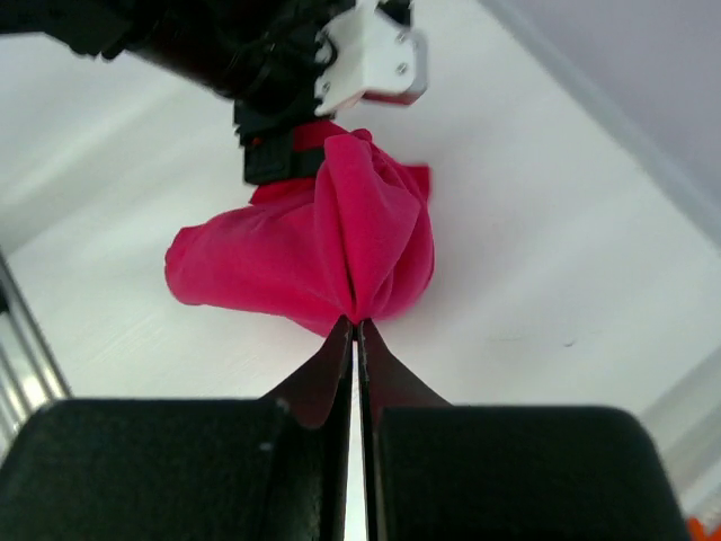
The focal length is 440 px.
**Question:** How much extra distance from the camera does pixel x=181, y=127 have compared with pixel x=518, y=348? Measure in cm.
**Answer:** by 9.6 cm

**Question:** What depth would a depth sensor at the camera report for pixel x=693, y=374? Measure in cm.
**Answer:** I'd say 46.3 cm.

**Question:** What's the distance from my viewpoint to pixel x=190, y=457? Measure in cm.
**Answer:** I'd say 3.1 cm.

